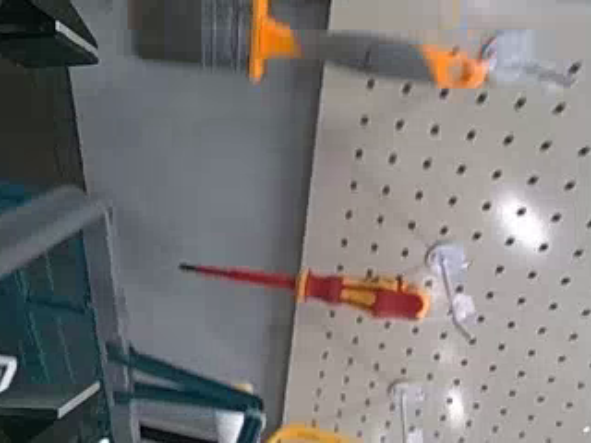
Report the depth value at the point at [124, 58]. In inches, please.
Estimated at 15.1 in.

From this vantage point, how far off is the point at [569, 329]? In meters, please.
It's roughly 0.376 m from the lens.

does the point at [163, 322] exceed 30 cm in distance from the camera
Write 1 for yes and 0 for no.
1

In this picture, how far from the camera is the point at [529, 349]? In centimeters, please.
I'd estimate 39.4 cm.

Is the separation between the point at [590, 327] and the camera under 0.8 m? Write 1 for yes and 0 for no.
1

